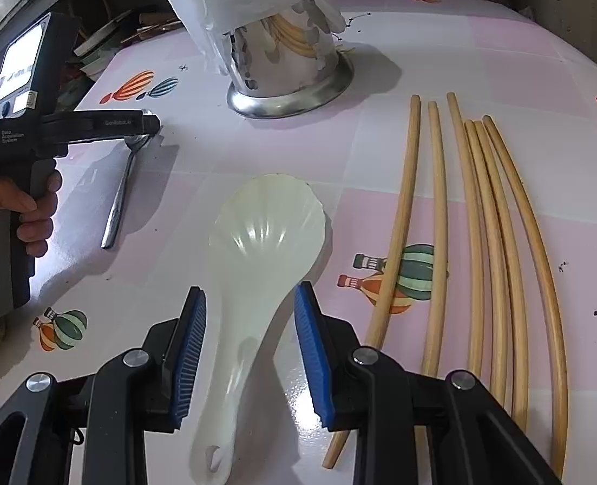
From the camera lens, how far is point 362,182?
0.646ft

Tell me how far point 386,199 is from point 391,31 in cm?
23.2

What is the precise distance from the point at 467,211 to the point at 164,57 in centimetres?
43.9

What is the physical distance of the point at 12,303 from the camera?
0.548ft

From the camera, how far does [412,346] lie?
5.49 inches

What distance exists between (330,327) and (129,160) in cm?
25.7

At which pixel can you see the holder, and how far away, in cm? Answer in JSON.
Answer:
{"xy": [289, 73], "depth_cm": 23.2}

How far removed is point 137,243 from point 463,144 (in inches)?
9.02

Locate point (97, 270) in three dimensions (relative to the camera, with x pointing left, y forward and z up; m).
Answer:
(0.143, 0.207, -0.023)

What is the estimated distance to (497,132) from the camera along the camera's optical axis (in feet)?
0.606

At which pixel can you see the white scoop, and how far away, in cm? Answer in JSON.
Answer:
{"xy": [257, 290], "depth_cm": 17.2}

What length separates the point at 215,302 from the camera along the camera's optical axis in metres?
0.175

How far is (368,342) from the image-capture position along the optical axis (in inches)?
5.60

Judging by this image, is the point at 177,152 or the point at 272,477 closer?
the point at 272,477

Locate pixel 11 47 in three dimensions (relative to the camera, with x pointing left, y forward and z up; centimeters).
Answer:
(22.5, 15.5, 15.5)

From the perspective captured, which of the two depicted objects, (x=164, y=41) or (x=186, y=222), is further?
(x=164, y=41)

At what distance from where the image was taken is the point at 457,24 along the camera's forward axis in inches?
11.06

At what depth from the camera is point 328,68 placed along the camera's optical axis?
24.5 cm

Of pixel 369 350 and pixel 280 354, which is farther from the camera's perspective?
pixel 280 354
